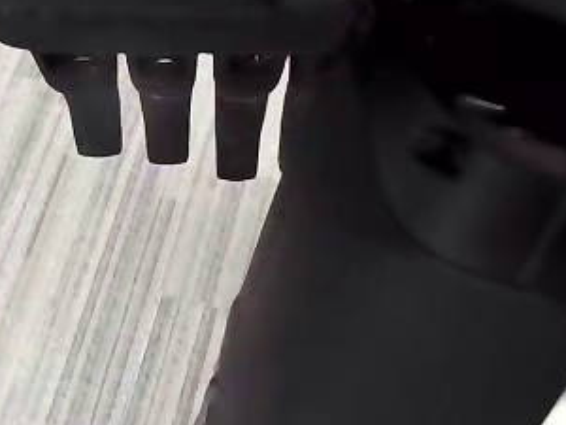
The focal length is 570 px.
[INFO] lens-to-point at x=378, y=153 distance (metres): 0.063
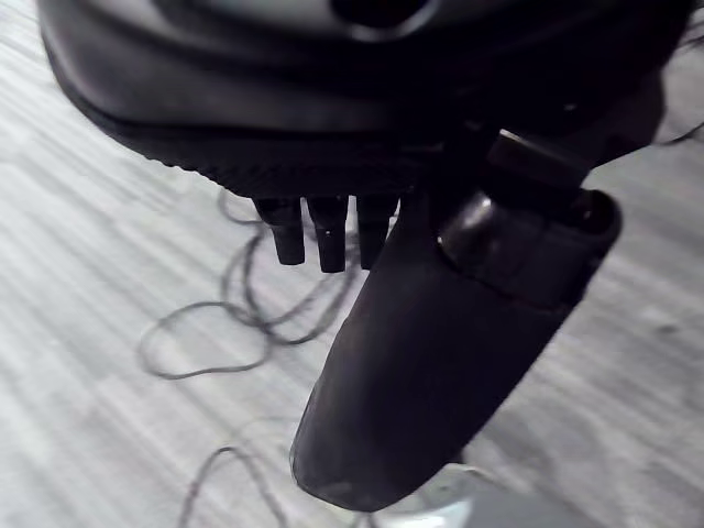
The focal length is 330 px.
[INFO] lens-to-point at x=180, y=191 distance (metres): 0.776
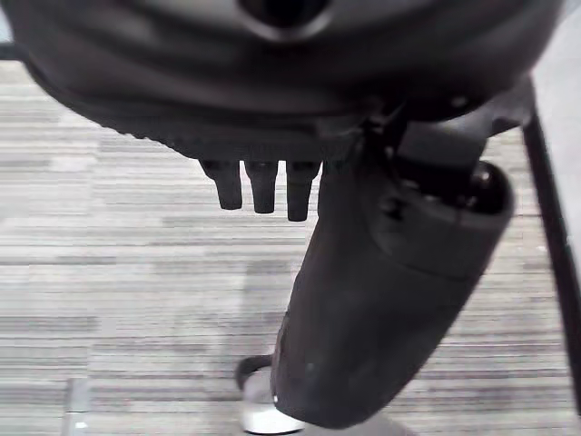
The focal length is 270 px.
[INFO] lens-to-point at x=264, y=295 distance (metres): 0.599
